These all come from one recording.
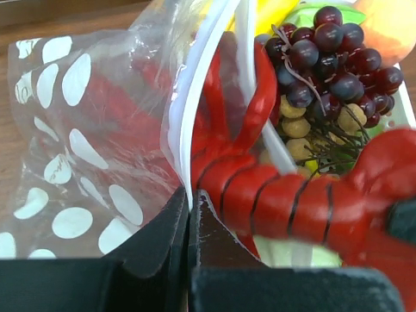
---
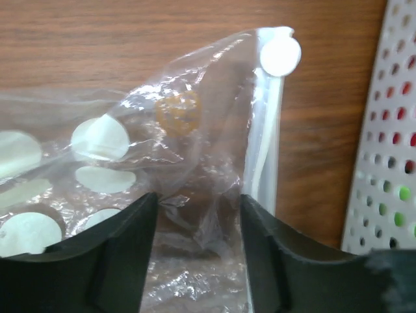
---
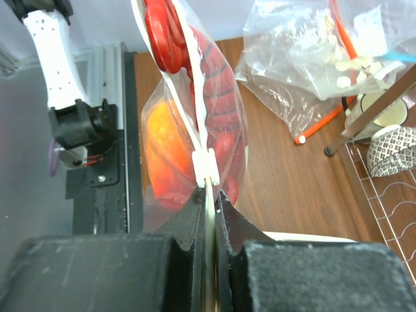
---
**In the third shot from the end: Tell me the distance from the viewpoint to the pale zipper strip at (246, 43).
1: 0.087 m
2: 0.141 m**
2

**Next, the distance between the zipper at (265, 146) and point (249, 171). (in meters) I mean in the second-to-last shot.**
0.017 m

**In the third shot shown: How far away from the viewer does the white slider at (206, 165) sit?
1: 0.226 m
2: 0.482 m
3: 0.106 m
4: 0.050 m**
3

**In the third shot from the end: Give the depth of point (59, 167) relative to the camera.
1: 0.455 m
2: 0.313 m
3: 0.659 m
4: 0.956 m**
2

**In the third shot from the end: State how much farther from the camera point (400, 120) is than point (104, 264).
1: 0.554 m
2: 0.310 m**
2

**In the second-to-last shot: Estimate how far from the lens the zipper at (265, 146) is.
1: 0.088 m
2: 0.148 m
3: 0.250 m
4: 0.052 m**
2

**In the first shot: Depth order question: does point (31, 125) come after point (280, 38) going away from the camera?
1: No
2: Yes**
2

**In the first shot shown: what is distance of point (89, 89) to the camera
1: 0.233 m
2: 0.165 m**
1

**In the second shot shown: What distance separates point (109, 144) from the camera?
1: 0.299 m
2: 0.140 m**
2

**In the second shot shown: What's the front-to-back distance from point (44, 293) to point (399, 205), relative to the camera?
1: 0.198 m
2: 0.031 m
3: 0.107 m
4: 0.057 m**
4

